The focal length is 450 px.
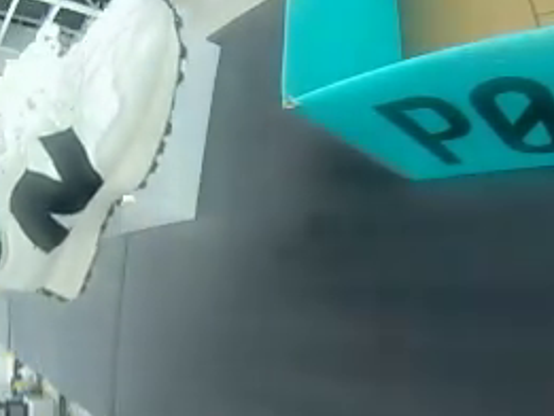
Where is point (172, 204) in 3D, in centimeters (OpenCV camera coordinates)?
(-14.2, -0.7, 60.9)

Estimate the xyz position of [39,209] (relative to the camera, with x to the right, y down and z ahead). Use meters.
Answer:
(-0.181, -0.007, 0.312)

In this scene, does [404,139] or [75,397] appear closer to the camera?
[404,139]

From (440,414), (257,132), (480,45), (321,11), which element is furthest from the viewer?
(257,132)

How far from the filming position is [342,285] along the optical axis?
0.413m

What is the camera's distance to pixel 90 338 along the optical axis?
2.815ft

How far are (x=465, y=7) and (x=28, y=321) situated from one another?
1495mm

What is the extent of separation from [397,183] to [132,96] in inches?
9.26

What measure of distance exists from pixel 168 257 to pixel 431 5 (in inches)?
19.62

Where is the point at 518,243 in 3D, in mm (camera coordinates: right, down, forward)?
(180, 17, 301)

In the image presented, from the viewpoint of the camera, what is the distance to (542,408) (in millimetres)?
253

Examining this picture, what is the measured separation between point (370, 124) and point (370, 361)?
0.678 ft

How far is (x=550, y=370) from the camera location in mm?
258

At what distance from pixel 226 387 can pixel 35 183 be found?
33.3 cm

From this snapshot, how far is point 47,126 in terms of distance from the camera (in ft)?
0.977

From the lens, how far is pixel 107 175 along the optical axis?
314 millimetres

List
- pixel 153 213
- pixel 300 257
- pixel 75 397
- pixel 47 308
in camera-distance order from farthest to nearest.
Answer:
1. pixel 47 308
2. pixel 75 397
3. pixel 153 213
4. pixel 300 257

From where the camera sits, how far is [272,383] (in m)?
0.450

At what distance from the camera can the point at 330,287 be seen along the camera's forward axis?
424 mm

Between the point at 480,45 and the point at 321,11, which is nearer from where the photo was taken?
the point at 480,45

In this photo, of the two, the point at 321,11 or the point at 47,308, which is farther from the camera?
the point at 47,308

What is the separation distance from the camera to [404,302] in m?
0.362

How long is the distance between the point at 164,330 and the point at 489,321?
1.560 feet
